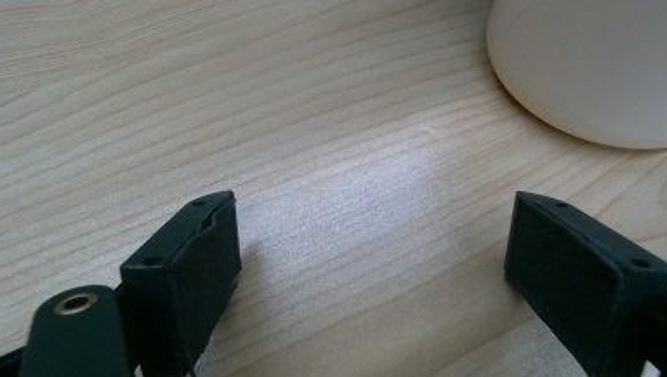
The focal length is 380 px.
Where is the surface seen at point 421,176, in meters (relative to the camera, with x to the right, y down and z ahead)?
(0.028, -0.004, 0.120)

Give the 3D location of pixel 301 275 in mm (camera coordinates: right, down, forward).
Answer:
(-9, 24, 104)

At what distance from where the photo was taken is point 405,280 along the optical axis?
10.3cm

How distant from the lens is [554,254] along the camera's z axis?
0.073m

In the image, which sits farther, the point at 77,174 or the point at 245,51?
the point at 245,51

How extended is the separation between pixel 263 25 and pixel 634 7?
12.4 cm

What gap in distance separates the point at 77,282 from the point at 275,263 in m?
0.055

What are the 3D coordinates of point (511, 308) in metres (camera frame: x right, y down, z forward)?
(0.048, 0.032, 0.100)

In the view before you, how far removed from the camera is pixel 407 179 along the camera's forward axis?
0.392ft

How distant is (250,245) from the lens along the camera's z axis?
109mm

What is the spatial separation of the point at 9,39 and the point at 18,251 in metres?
0.099

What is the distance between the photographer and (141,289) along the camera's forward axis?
0.207 ft

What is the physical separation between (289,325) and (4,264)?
0.273 ft

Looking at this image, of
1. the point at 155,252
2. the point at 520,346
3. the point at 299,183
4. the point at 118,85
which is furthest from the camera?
the point at 118,85

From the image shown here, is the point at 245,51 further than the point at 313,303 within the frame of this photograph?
Yes

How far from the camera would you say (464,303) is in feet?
0.329

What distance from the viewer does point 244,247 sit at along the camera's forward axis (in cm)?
10.9

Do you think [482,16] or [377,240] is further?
[482,16]

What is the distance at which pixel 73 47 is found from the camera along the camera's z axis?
0.151m

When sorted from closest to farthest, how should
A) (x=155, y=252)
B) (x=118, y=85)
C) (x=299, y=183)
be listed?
(x=155, y=252), (x=299, y=183), (x=118, y=85)

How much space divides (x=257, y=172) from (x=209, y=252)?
48mm

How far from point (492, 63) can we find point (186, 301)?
0.127 m

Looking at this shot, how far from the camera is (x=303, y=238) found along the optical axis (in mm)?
110
